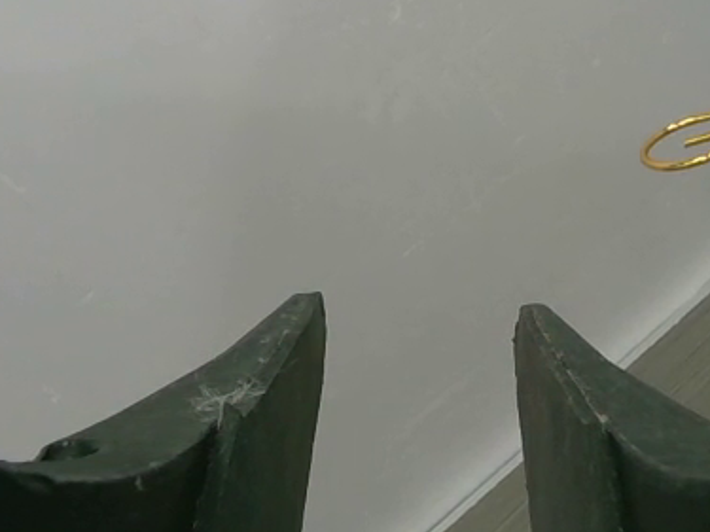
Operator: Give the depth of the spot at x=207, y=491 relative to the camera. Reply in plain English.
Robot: About 7.2 centimeters.
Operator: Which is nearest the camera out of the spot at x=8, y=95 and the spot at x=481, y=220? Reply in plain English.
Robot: The spot at x=8, y=95 is closer to the camera.
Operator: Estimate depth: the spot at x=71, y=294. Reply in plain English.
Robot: It's 51.3 centimeters away.
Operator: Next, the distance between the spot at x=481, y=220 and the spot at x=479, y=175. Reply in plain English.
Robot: My estimate is 3.8 centimeters.
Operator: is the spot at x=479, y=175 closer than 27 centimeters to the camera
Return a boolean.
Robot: false
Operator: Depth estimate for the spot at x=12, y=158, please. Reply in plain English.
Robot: The camera is 47.9 centimeters from the spot at x=12, y=158.
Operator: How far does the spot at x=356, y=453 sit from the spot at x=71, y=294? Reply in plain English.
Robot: 25.7 centimeters or so.
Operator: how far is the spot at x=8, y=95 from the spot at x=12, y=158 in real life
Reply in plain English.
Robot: I get 3.8 centimeters.
